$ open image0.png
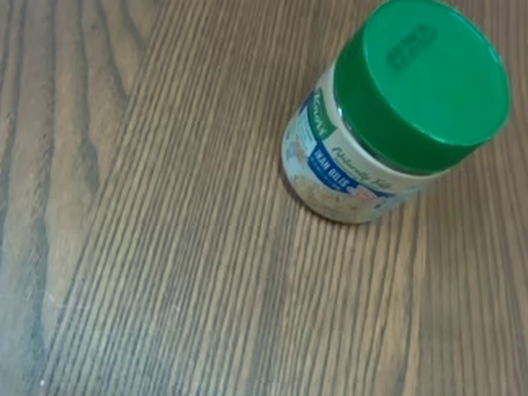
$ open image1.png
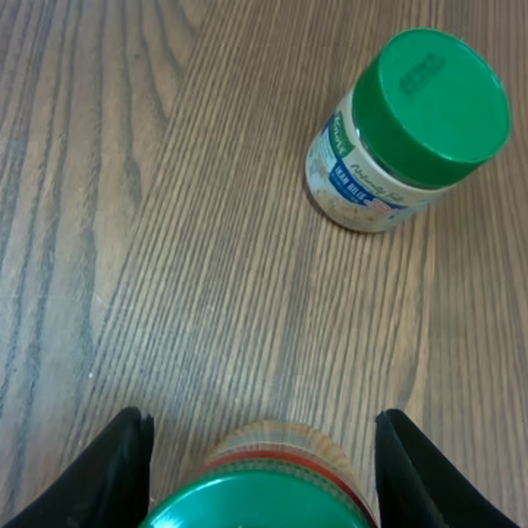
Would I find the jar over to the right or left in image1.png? Right
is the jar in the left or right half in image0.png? Right
